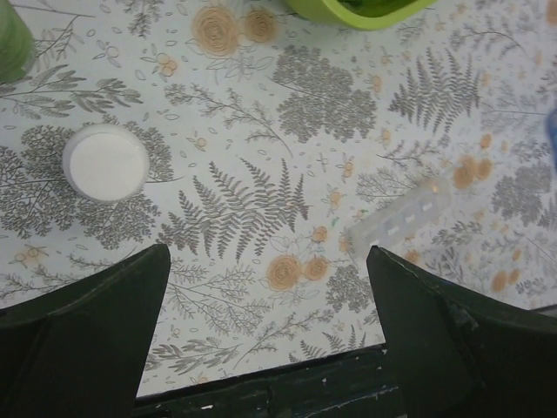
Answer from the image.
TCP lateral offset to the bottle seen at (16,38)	left by 5.5in
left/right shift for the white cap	left by 3.6in
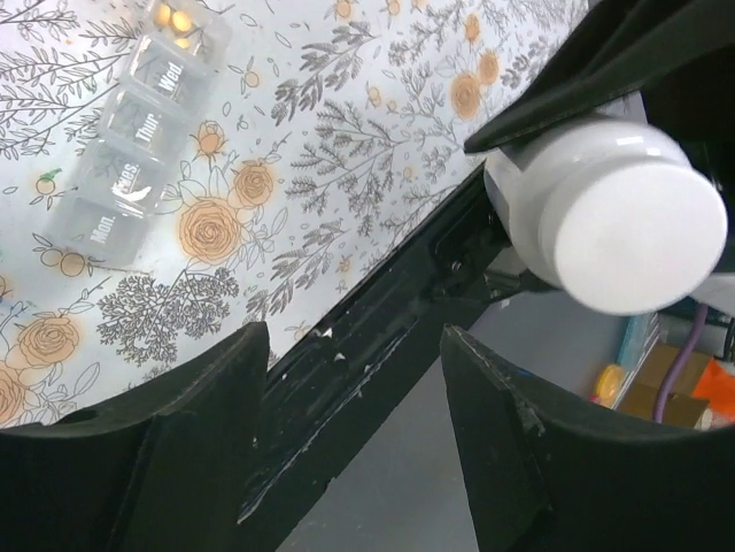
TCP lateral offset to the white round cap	right by 2.6in
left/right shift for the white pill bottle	right by 2.3in
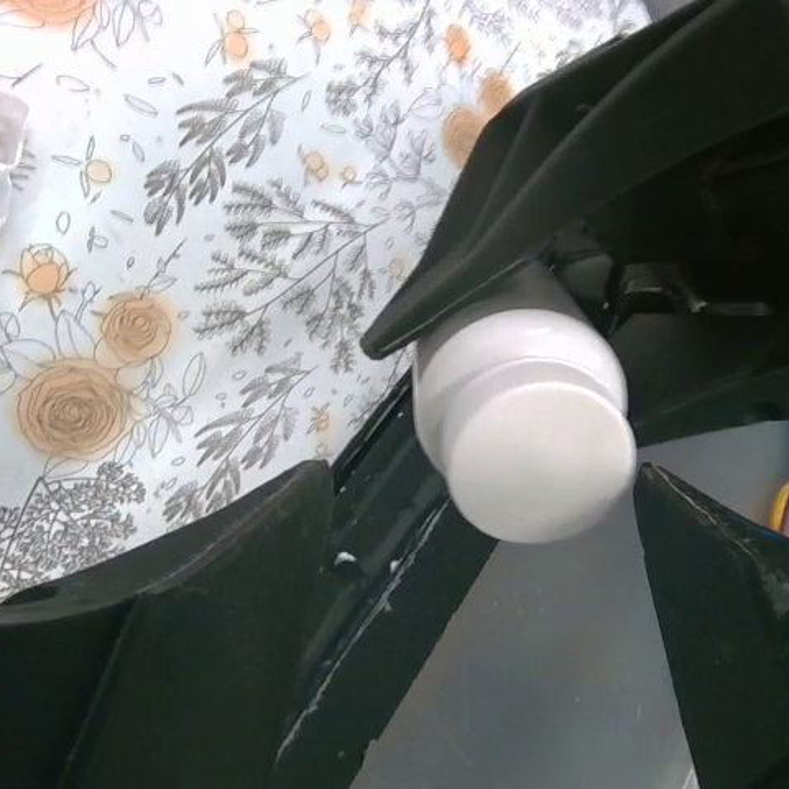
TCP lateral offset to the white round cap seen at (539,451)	right by 0.5in
